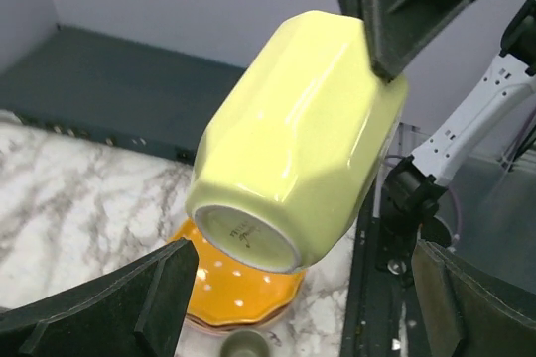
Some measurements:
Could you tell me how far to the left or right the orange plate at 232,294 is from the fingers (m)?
0.108 metres to the left
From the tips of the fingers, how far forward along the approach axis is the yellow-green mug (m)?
0.030 metres
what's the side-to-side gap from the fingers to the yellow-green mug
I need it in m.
0.003 metres to the left
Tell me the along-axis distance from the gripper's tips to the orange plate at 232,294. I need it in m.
0.153 metres
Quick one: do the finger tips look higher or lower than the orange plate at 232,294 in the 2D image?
higher
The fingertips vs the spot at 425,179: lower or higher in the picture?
lower
